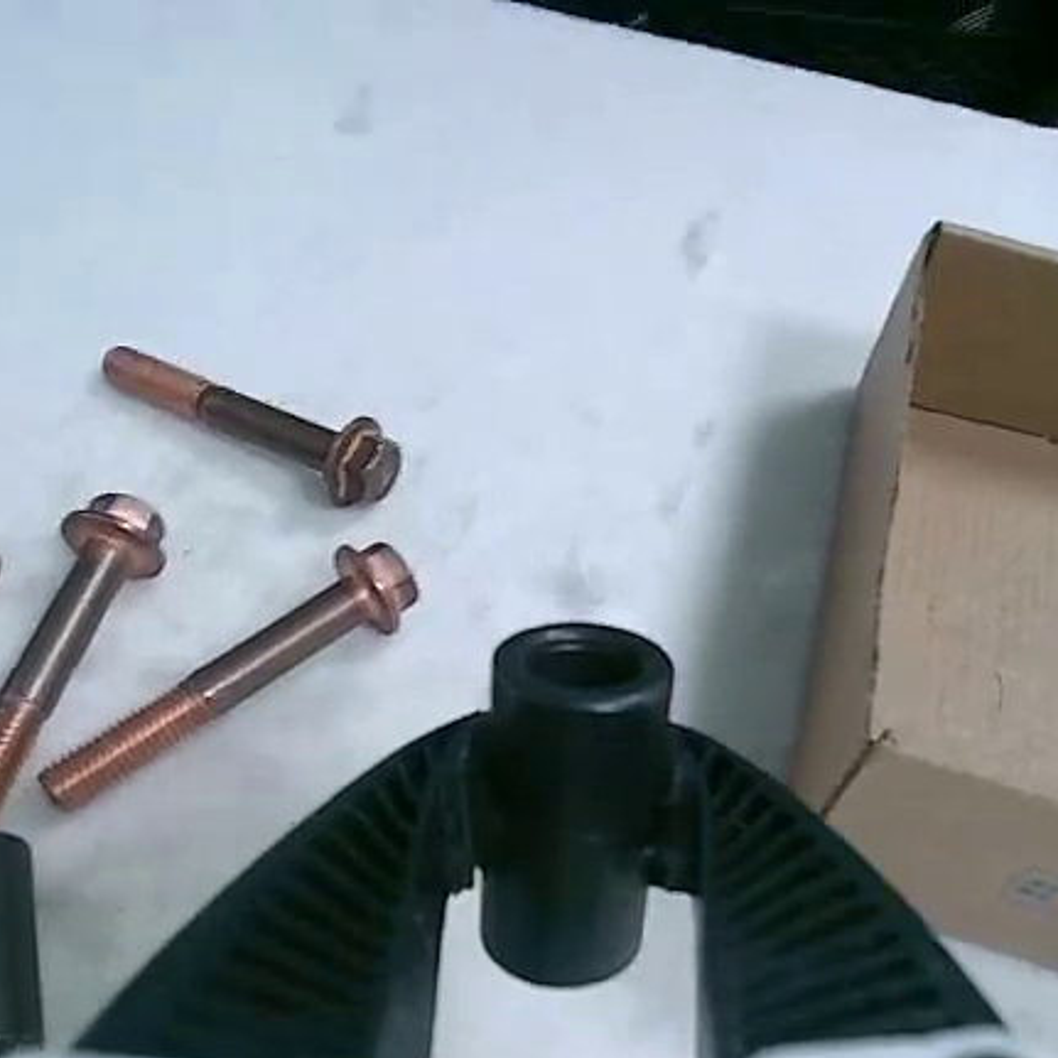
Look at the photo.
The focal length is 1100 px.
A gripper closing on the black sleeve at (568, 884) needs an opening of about 0.025 m.
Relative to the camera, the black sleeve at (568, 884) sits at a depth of 0.121 m.
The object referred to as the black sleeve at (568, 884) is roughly 0.041 m long.
